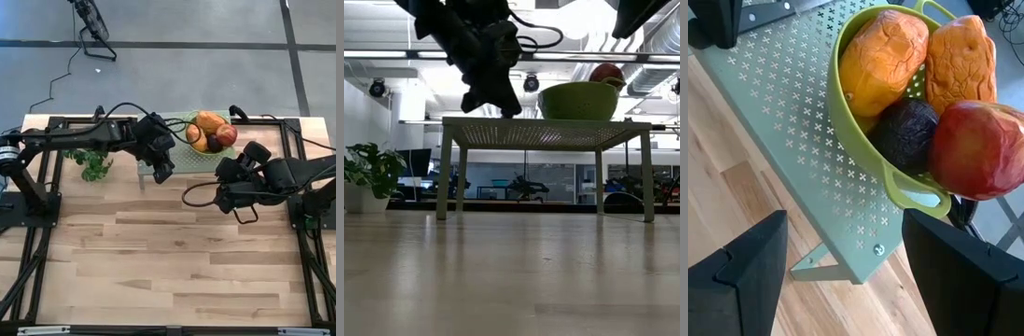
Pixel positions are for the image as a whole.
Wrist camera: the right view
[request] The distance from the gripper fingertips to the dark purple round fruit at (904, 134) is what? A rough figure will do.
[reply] 0.12 m.
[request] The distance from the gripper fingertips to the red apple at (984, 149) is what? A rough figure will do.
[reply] 0.10 m.
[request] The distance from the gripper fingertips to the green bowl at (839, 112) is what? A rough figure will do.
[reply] 0.10 m.
